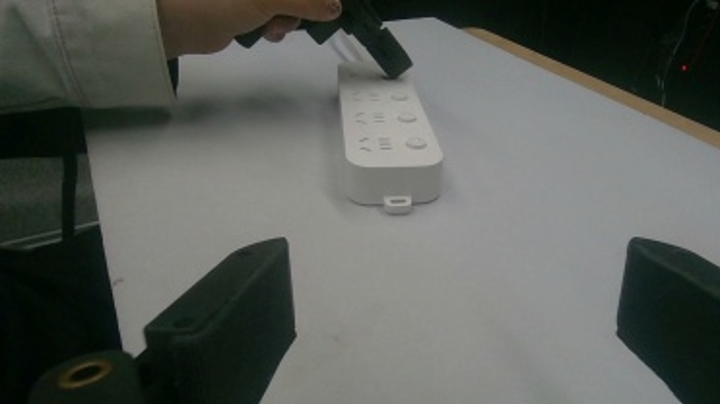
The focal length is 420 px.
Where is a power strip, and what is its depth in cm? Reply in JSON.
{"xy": [392, 166], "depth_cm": 27.7}
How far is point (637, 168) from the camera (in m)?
0.37
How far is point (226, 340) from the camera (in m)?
0.07
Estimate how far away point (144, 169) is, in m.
0.30
